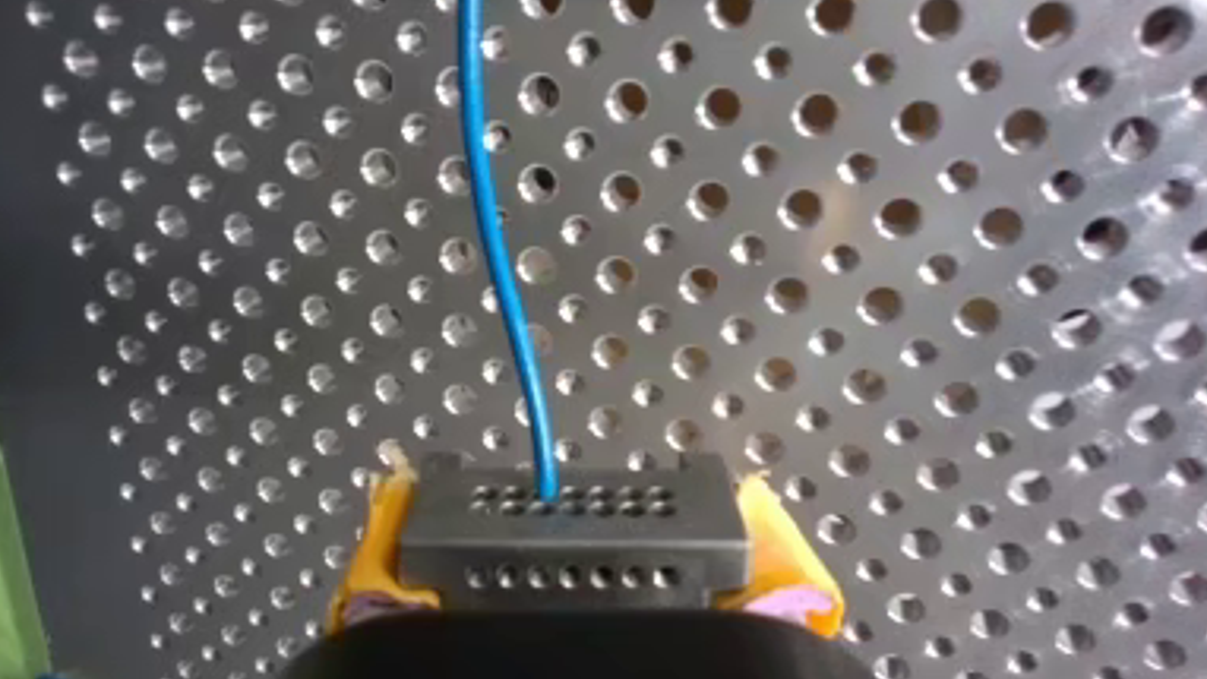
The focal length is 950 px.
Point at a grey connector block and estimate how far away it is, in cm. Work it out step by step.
Position in the image: (633, 544)
Edges: (406, 532), (744, 532)
Span in pixels = 744 - 406 = 338 px
Real span ~ 4.2 cm
Distance = focal length * real span / span in pixels = 950 * 4.2 / 338 = 11.8 cm
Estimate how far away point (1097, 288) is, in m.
0.200
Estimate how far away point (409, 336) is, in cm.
24.9
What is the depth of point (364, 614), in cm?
12.0
